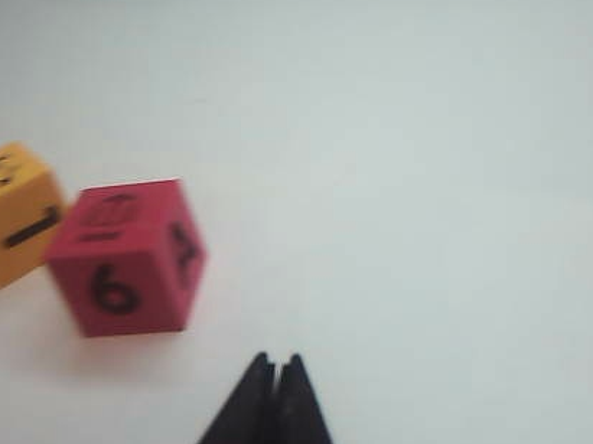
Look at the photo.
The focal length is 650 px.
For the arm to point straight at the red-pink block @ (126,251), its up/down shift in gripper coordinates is 0.109 meters down.
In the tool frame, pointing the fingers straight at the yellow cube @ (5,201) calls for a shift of 0.166 meters to the left and 0.126 meters down.
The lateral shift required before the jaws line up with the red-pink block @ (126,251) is 0.085 meters to the left.
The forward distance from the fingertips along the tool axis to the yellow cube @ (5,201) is 0.200 meters.
